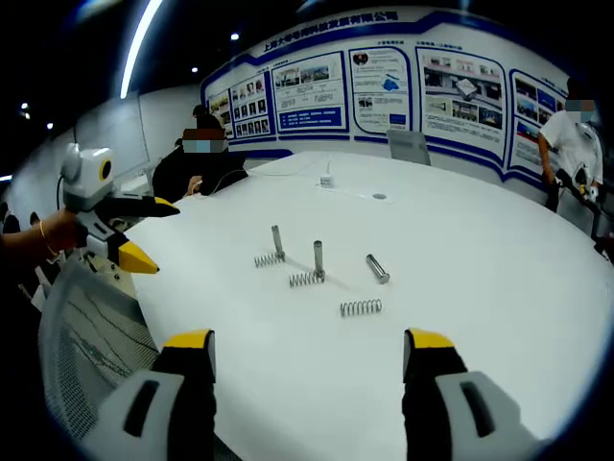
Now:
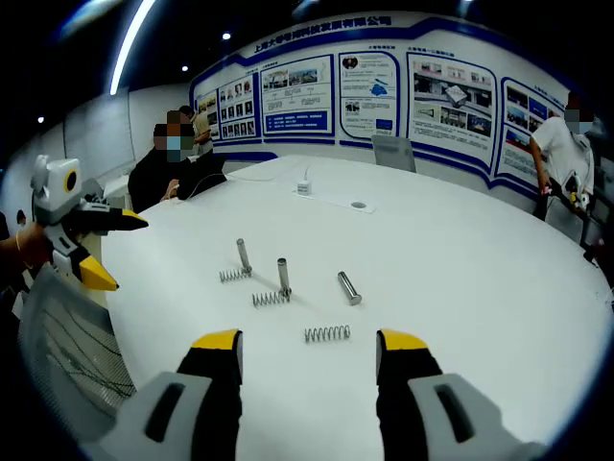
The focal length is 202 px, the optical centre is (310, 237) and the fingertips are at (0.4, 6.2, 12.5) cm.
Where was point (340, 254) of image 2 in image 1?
[366, 239]
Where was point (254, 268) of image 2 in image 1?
[287, 253]
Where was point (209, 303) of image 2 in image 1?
[246, 287]
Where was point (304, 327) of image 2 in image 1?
[340, 301]
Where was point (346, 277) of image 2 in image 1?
[374, 259]
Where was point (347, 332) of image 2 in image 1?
[379, 306]
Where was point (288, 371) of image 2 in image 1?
[325, 342]
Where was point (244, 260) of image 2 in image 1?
[278, 246]
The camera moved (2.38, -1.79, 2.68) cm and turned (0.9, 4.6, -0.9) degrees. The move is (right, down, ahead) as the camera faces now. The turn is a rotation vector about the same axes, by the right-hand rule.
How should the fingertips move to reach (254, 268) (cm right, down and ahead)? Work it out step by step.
Match in image 1: (287, 253)
Lens distortion: too large to triangulate
Depth by eye ~ 32.4 cm
Right of the camera ~ -9.3 cm
Down from the camera ~ 5.2 cm
From the fingertips = (right, down, depth) - fingertips = (-9.3, 5.2, 32.4) - (0.4, 6.2, 12.5) = (-9.7, -1.0, 19.9) cm
Would the fingertips close on that exact spot? no
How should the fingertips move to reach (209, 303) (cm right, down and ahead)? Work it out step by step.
Match in image 1: (246, 287)
Lens distortion: too large to triangulate
Depth by eye ~ 25.6 cm
Right of the camera ~ -14.7 cm
Down from the camera ~ 9.5 cm
From the fingertips = (right, down, depth) - fingertips = (-14.7, 9.5, 25.6) - (0.4, 6.2, 12.5) = (-15.1, 3.3, 13.1) cm
Would the fingertips close on that exact spot? no
